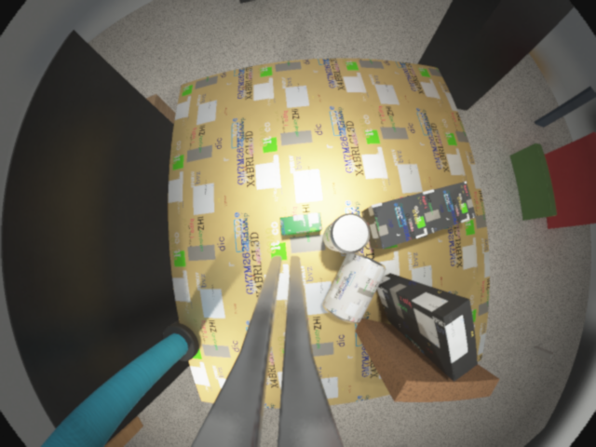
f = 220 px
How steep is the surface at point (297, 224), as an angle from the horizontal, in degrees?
0 degrees
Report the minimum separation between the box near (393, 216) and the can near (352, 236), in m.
0.032 m
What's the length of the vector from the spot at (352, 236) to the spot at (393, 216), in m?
0.109 m
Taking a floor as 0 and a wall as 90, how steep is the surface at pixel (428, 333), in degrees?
90 degrees
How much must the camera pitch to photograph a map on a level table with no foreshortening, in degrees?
6 degrees
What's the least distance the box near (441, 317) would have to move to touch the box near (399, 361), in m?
0.006 m
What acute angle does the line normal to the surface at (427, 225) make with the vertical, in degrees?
0 degrees
